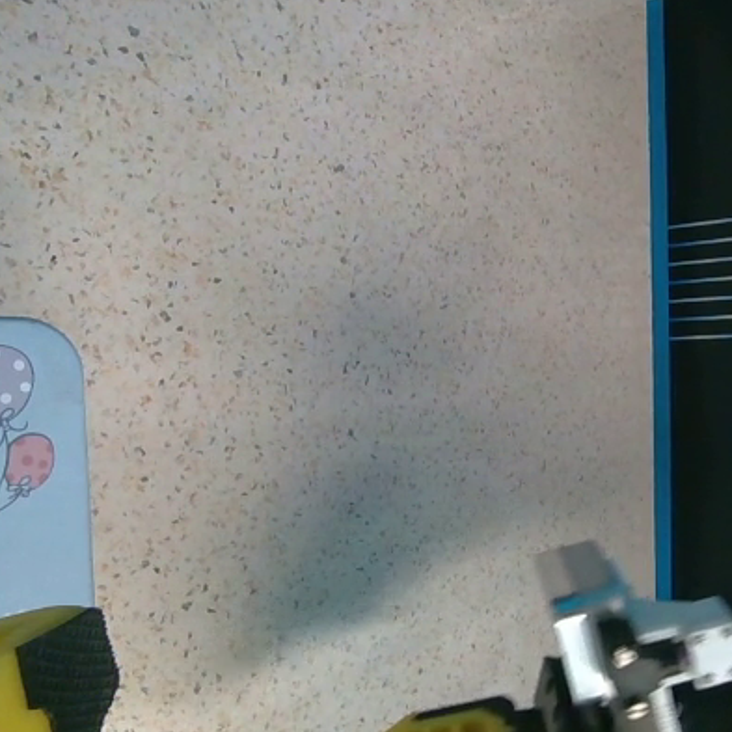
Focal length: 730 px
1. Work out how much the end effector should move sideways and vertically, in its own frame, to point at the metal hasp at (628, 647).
Right by 51 millimetres, down by 100 millimetres
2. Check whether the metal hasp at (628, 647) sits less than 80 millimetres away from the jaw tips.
No
